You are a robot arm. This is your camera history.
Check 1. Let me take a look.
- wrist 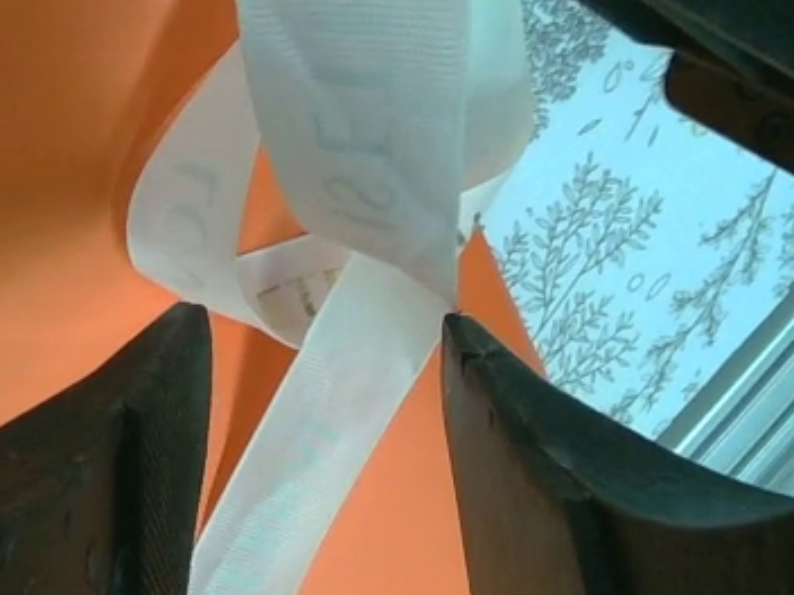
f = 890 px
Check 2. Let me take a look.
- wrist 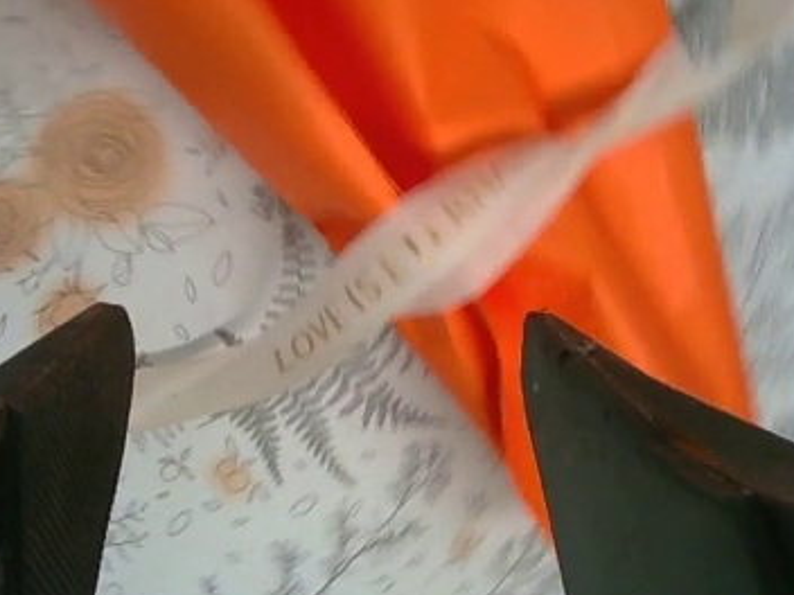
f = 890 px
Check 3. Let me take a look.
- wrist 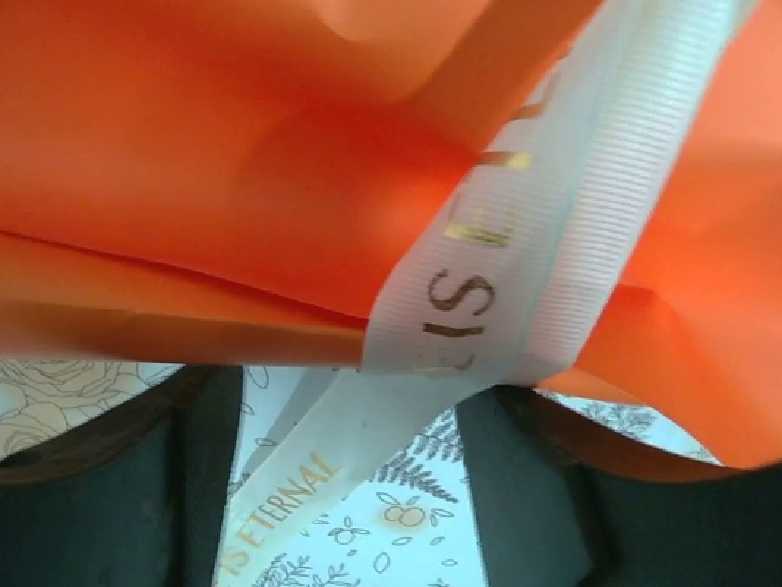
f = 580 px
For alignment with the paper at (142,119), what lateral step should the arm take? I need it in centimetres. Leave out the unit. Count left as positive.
+4.5
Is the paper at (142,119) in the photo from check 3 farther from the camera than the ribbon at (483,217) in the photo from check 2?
no
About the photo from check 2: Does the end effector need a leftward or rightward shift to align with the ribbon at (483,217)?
right
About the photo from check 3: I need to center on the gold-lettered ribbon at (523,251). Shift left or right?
right
